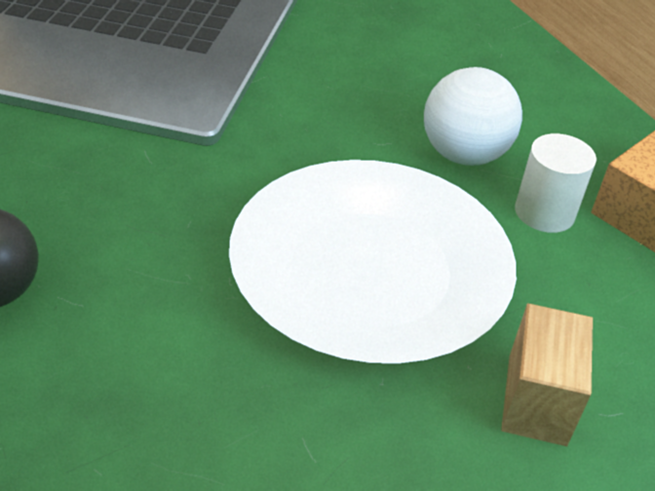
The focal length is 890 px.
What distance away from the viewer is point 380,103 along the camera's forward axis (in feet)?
2.21

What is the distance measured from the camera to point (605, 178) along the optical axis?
577mm

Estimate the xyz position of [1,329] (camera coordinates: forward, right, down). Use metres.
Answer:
(0.492, -0.180, 0.047)

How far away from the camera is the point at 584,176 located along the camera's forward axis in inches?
21.81

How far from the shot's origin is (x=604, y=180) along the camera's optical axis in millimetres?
578

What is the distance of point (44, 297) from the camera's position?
511 mm

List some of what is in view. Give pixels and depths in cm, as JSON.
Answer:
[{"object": "ball", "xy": [473, 116], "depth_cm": 58.0}, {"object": "plate", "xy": [372, 261], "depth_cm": 54.6}, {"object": "cylinder", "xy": [555, 182], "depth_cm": 55.5}]

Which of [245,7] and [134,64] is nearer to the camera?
[134,64]

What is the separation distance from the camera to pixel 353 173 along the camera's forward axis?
588 mm

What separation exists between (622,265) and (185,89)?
0.33m

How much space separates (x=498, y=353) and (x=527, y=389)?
0.222ft

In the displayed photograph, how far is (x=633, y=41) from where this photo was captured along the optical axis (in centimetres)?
212.4

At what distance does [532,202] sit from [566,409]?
17.2 centimetres

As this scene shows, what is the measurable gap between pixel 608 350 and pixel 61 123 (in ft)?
1.30

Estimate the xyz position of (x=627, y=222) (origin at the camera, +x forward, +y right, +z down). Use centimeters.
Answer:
(58.0, 19.6, -1.5)

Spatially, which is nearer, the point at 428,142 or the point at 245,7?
the point at 428,142

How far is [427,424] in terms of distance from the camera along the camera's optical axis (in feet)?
1.53
